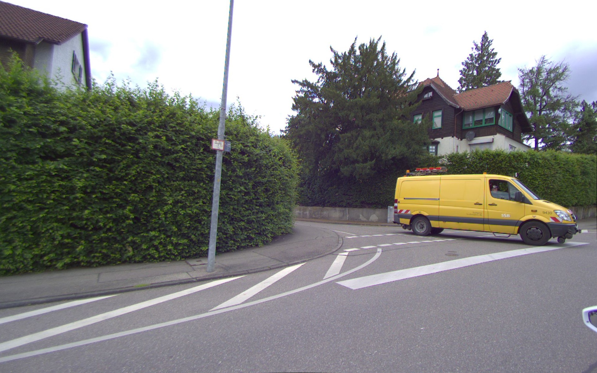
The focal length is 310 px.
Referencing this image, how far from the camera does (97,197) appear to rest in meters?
6.54

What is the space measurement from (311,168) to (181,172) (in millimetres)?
19621

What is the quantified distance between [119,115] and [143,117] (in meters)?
0.52

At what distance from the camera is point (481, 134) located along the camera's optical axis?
28.1 metres

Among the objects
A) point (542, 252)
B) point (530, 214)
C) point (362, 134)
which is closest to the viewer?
point (542, 252)

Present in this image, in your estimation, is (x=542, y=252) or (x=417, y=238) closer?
(x=542, y=252)

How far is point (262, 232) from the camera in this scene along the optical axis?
29.5ft

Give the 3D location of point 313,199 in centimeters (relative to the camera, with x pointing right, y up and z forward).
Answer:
(115, -91, 2702)

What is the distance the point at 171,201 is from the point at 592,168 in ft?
101

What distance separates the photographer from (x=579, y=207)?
24.7 metres

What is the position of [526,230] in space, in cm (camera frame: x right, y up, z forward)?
(735, -130, 995)

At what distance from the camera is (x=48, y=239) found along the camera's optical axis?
608 centimetres

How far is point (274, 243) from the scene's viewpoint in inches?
353

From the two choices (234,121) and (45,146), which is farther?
(234,121)

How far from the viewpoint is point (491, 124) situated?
27.5m

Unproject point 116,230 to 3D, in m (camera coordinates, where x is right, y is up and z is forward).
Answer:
(-4.06, -0.89, 6.73)

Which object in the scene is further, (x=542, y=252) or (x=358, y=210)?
(x=358, y=210)

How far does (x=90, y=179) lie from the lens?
650 centimetres

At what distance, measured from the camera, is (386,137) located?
68.8 feet

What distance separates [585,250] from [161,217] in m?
11.2

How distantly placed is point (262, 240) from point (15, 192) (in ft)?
18.2

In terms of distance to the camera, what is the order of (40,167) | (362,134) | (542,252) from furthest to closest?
(362,134) > (542,252) > (40,167)

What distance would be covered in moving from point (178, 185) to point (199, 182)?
47 cm
